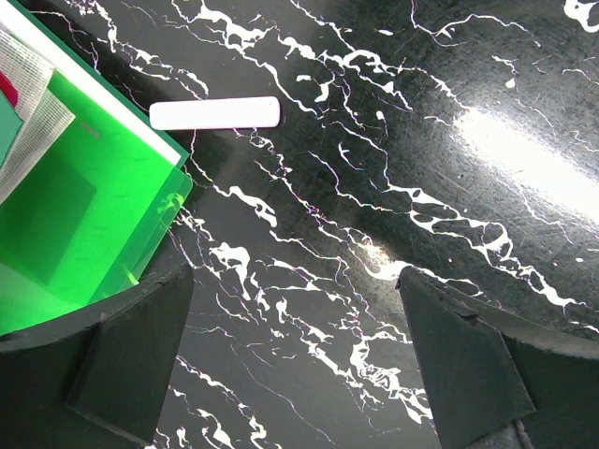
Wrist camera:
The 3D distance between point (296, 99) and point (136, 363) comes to 24.3 centimetres.
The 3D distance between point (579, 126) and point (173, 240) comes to 33.6 centimetres.
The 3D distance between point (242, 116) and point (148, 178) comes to 11.3 centimetres.
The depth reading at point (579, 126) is 24.4 centimetres.
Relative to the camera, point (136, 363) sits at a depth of 10.1 centimetres.
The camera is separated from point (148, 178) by 34.0 centimetres.
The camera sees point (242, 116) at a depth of 30.0 centimetres.
